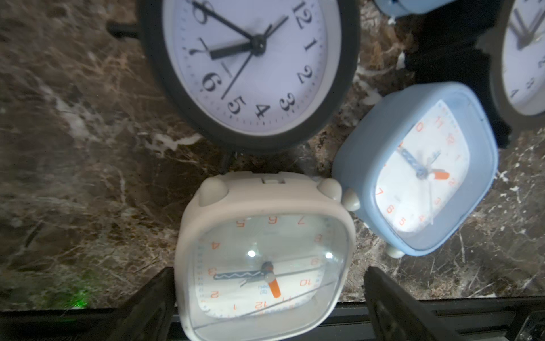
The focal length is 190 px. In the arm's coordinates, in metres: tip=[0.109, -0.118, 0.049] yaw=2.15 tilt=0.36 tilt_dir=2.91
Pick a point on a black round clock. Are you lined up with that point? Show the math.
Black round clock: pixel (481, 40)
Going straight down, the gripper lands at: (254, 232)
Offset right in the image ≈ 0.113 m
Offset up in the image ≈ 0.109 m
Image right, in the arm's axes = (cos(yaw), sin(yaw)) = (cos(2.15), sin(2.15)) = (-0.547, 0.837)
Image up, in the arm's axes = (-sin(yaw), cos(yaw)) = (-0.837, -0.547)
Move = offset right · image right + offset up · image up = 0.113 · (-0.547, 0.837) + 0.109 · (-0.837, -0.547) = (-0.153, 0.035) m
New position = tip + move = (0.109, -0.118) + (-0.153, 0.035) = (-0.044, -0.083) m
Distance to move = √((-0.153)² + 0.035²) = 0.157 m
Lined up (within 0.02 m)? 0.157 ≥ 0.02, so no
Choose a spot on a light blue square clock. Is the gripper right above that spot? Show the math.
Light blue square clock: pixel (415, 164)
Going straight down, the gripper lands at: (254, 232)
Offset right in the image ≈ 0.100 m
Offset up in the image ≈ 0.047 m
Image right, in the arm's axes = (cos(yaw), sin(yaw)) = (cos(2.15), sin(2.15)) = (-0.547, 0.837)
Image up, in the arm's axes = (-sin(yaw), cos(yaw)) = (-0.837, -0.547)
Move = offset right · image right + offset up · image up = 0.100 · (-0.547, 0.837) + 0.047 · (-0.837, -0.547) = (-0.094, 0.058) m
New position = tip + move = (0.109, -0.118) + (-0.094, 0.058) = (0.015, -0.060) m
Distance to move = √((-0.094)² + 0.058²) = 0.110 m
Lined up (within 0.02 m)? 0.110 ≥ 0.02, so no
